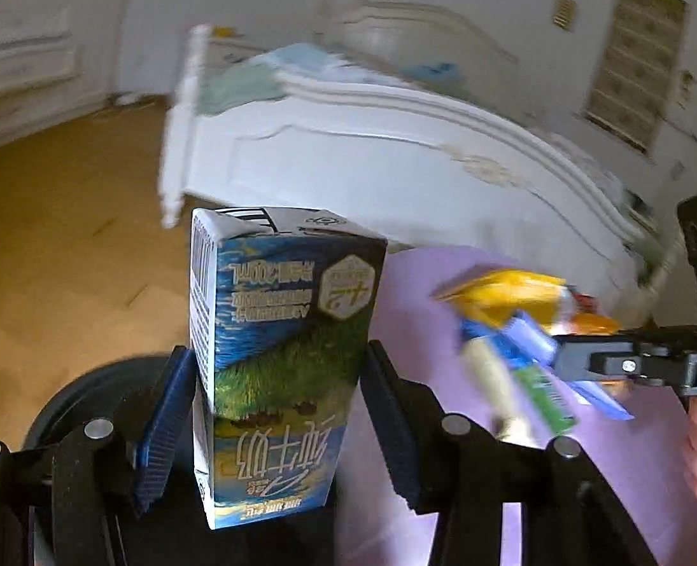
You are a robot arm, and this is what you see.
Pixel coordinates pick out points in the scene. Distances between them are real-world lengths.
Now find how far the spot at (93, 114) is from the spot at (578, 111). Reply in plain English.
A straight line from the spot at (578, 111) to the spot at (93, 114) would be 3.70m long.

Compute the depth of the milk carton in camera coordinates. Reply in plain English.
The camera depth at the milk carton is 0.10m.

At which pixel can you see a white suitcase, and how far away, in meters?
No white suitcase in view, so I can't say.

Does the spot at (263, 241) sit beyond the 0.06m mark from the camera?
Yep

